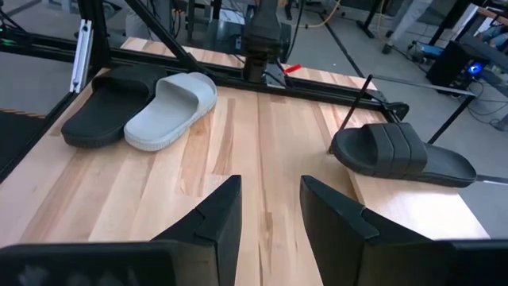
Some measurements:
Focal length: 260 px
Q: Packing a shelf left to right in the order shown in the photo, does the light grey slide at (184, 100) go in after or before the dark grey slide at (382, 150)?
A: before
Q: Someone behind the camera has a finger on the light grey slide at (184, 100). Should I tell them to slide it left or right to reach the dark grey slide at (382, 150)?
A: right
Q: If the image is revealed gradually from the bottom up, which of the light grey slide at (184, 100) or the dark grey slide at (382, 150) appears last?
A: the light grey slide
